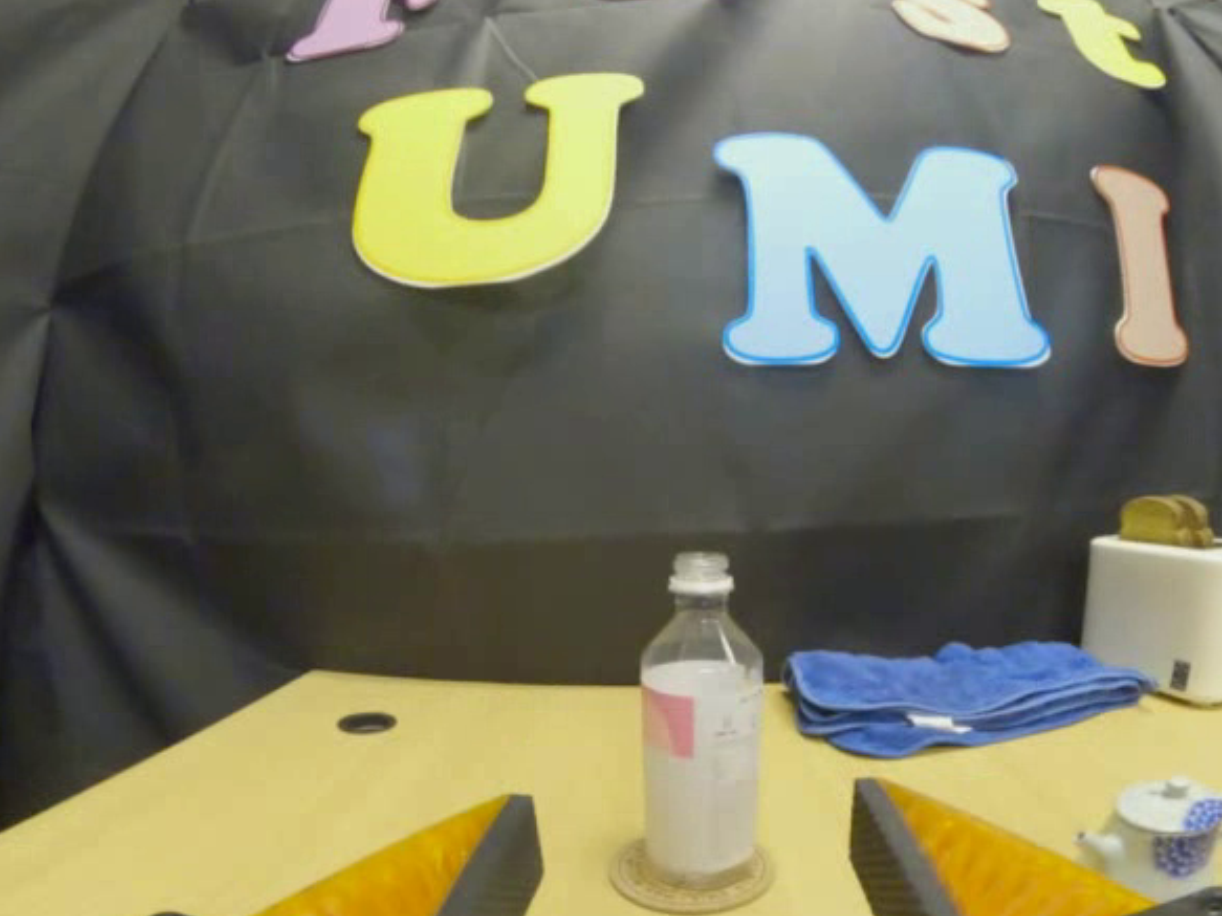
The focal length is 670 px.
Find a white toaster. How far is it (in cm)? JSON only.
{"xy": [1185, 602], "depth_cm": 51.4}
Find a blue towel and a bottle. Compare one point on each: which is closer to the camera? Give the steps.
Blue towel: pixel (971, 696), depth ≈ 54.3 cm
Bottle: pixel (701, 665), depth ≈ 31.3 cm
Comparison: 31.3 < 54.3
Answer: bottle
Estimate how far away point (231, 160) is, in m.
0.633
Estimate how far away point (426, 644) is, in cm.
68.2
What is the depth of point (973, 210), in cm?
66.3
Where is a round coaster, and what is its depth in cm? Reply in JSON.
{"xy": [644, 885], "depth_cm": 31.8}
